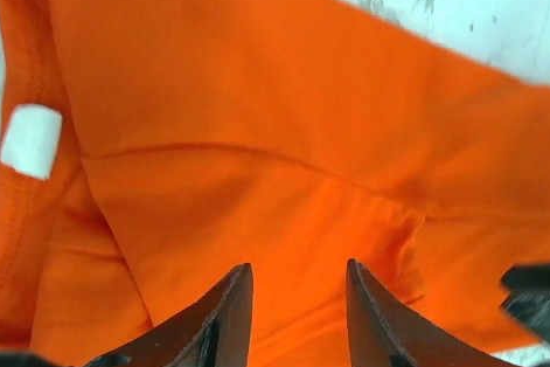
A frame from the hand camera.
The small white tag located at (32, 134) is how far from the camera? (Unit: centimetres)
17.2 centimetres

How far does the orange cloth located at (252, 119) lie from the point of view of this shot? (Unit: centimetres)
20.7 centimetres

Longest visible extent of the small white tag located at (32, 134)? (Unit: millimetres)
27 millimetres

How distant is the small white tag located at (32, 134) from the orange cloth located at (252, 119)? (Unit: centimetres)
8.8 centimetres

